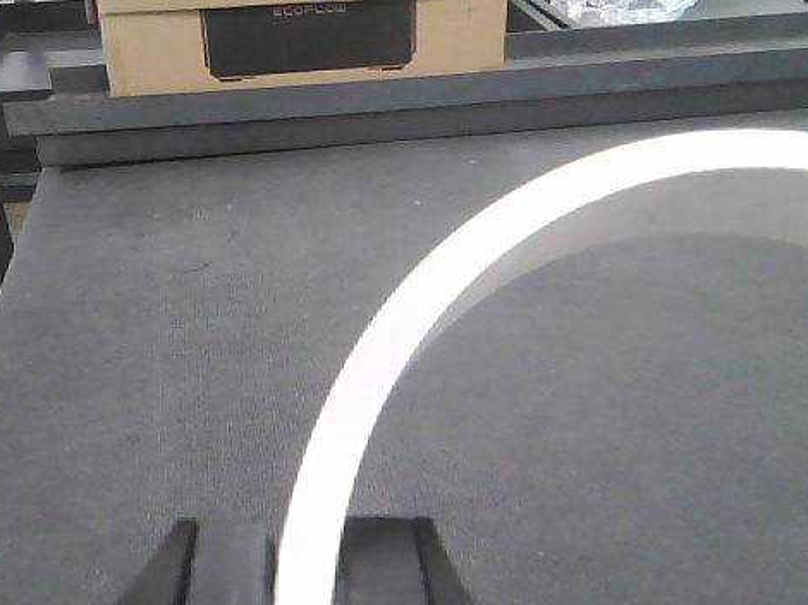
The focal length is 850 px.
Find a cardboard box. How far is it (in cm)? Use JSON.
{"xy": [172, 52], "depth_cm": 94.6}
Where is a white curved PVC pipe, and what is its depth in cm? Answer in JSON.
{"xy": [497, 246], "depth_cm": 12.1}
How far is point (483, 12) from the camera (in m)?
0.95
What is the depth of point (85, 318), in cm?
70.8
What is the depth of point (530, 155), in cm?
93.4
